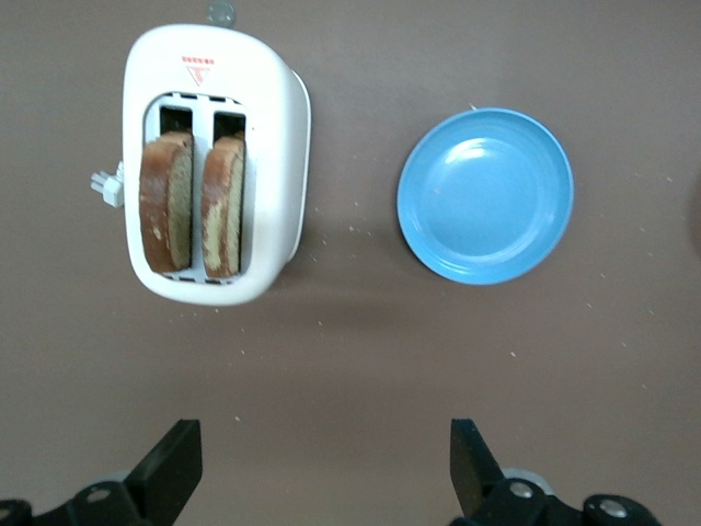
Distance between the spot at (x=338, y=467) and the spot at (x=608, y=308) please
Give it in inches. About 16.6 in
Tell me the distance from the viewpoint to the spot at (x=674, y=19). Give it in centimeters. About 45.6 cm
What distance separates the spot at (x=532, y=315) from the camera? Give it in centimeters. About 54.4 cm
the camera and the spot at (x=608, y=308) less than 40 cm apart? No
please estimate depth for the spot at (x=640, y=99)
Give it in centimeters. About 47.7 cm
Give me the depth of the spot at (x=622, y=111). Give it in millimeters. About 480 mm
